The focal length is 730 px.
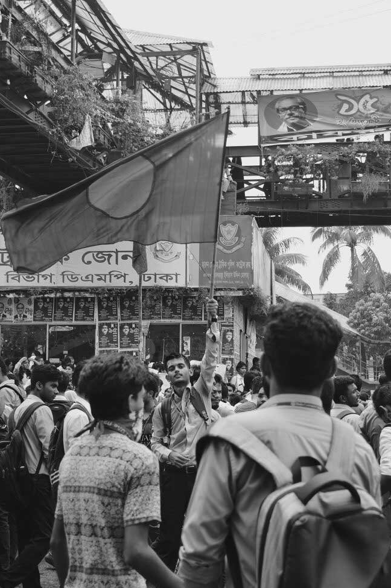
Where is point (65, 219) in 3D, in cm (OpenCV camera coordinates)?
(-124, -71, 696)

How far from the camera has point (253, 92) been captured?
2615 centimetres

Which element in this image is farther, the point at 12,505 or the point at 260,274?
the point at 260,274

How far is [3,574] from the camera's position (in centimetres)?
556

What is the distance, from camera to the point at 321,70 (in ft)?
87.7

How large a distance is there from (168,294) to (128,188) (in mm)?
12863

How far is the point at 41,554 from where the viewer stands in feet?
18.3

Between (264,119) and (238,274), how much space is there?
28.1 ft

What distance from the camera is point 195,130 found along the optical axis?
275 inches

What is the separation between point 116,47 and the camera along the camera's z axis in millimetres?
20064

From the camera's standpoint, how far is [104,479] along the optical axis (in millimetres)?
2821

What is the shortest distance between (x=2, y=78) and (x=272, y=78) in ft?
46.1

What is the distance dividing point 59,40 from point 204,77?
6951mm

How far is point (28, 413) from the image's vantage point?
5.88 metres

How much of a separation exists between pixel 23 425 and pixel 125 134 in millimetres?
13688

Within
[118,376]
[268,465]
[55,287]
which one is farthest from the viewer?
[55,287]

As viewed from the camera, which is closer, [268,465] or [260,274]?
[268,465]

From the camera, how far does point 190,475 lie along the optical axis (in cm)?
571

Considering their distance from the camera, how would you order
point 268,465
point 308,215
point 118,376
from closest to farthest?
point 268,465 < point 118,376 < point 308,215

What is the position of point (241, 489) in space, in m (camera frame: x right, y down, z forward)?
(0.13, 0.54, 2.04)

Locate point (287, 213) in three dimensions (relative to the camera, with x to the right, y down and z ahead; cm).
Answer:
(338, -297, 2689)

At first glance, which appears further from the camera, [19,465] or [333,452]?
[19,465]

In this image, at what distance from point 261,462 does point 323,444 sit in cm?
23
